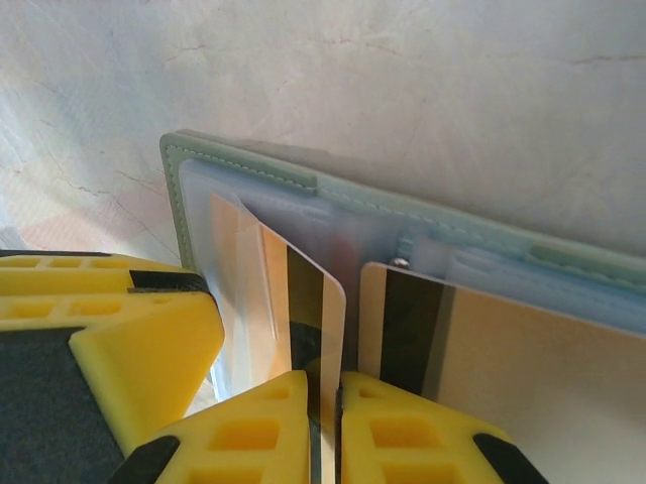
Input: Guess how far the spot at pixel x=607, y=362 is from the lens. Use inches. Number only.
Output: 2.5
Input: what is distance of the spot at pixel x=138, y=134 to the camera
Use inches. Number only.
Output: 5.0
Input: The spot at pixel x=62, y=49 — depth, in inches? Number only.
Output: 5.2
